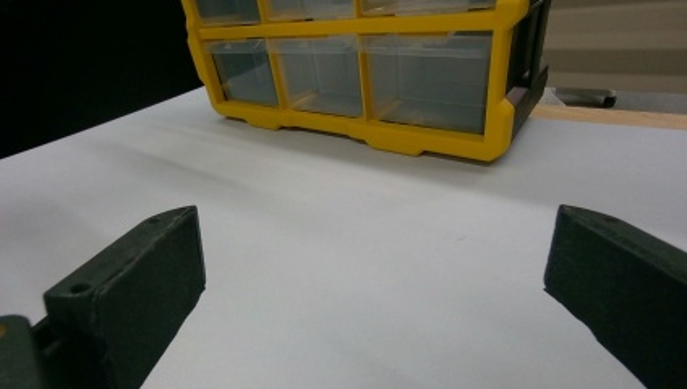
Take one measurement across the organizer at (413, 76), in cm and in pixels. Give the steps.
Physical size ≈ 40.9 cm
Edges: (203, 80), (545, 80)
Size in the image = 545 - 203 = 342 px
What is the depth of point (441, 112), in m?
0.307
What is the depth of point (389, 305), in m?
0.191
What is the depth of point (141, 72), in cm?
102.6
